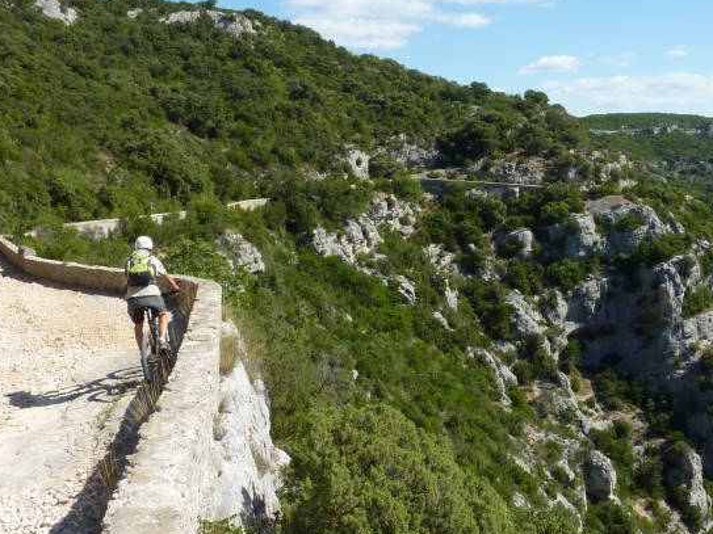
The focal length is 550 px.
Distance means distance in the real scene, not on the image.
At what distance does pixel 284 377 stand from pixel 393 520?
15.6ft

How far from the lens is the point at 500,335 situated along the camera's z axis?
34482 millimetres

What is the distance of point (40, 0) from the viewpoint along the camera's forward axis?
1671 inches

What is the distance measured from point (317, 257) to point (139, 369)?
2218 cm

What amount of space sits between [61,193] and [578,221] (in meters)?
31.5

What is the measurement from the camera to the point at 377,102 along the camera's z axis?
5170 cm

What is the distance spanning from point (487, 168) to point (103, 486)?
42862 millimetres

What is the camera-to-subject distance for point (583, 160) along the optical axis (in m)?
44.1

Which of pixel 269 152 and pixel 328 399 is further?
pixel 269 152

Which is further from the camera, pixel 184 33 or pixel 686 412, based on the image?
pixel 184 33

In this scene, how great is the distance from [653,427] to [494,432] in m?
15.0

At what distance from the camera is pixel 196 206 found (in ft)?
87.2

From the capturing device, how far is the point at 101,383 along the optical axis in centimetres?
807

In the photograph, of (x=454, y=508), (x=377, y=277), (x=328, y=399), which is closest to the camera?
(x=454, y=508)

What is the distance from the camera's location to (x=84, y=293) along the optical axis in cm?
1302

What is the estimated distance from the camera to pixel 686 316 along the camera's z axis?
35.4 meters

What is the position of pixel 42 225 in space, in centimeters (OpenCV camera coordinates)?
(-1067, -148, 2033)

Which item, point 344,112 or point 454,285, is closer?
point 454,285

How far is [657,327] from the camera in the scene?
35.7 metres

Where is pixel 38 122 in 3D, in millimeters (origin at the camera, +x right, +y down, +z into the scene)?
(-14982, -6937, 28028)

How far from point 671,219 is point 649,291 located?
7.78 meters

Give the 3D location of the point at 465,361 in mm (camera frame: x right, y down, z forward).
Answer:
(6297, 5394, 31131)

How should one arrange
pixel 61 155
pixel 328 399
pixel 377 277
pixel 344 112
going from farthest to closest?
pixel 344 112
pixel 377 277
pixel 61 155
pixel 328 399
